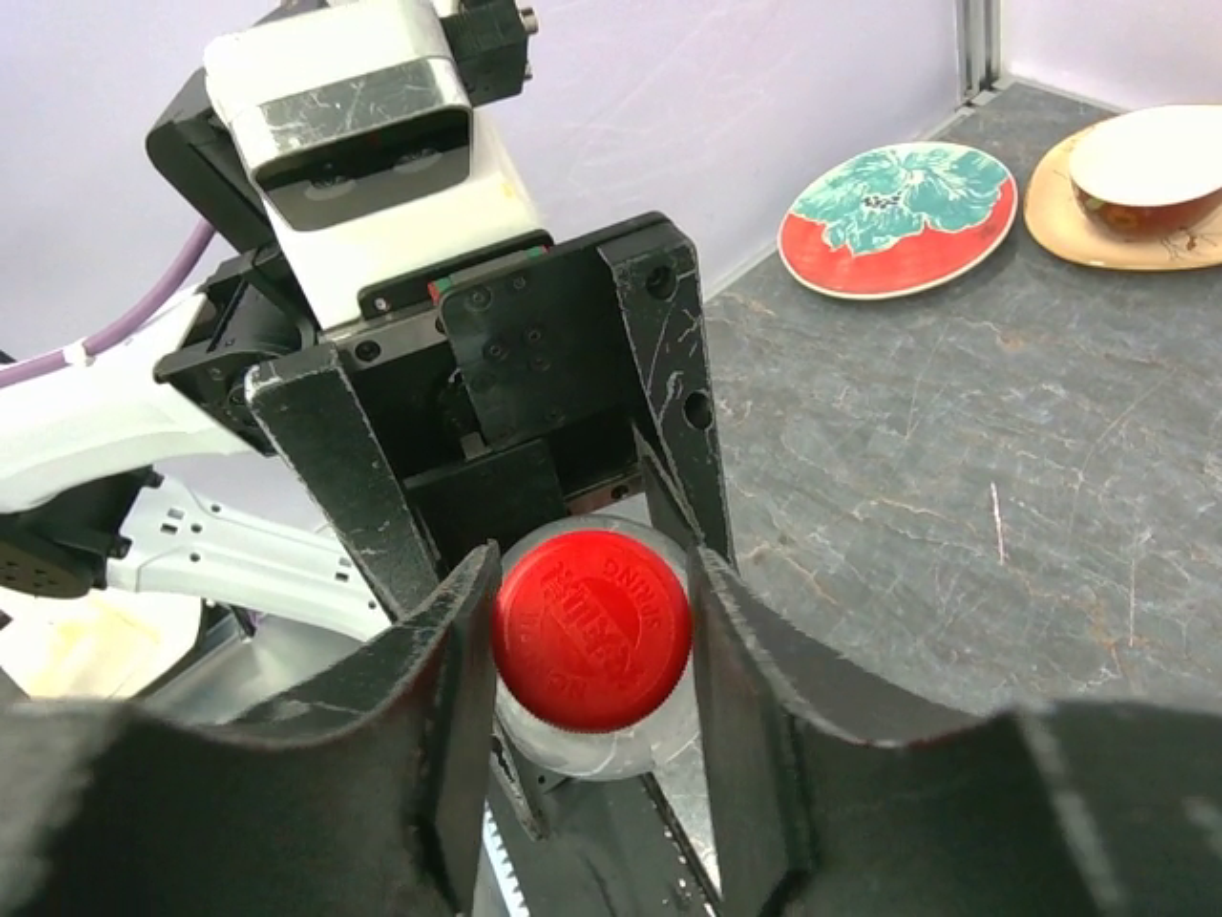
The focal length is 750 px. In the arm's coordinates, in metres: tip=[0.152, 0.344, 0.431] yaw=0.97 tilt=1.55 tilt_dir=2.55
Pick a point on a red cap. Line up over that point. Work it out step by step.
Red cap: pixel (587, 635)
Going straight down, the gripper lands at: (877, 890)
Error right in the image ≈ 0.009 m, after correcting for the viewing angle (in raw pixels, the point is left of the landing spot)
Error up in the image ≈ -0.027 m, after correcting for the viewing angle (in raw pixels, the point is above the landing spot)
Image right, in the arm's axes = (cos(yaw), sin(yaw)) = (cos(0.97), sin(0.97)) = (0.565, 0.825)
Image up, in the arm's axes = (-sin(yaw), cos(yaw)) = (-0.825, 0.565)
Move = error right × image right + error up × image up = 0.009 × (0.565, 0.825) + (-0.027) × (-0.825, 0.565) = (0.027, -0.008) m
New position = tip + move = (0.152, 0.344) + (0.027, -0.008) = (0.179, 0.336) m
Distance to move = √(0.027² + (-0.008)²) = 0.028 m
Already lined up (within 0.02 m)? 0.028 ≥ 0.02, so no
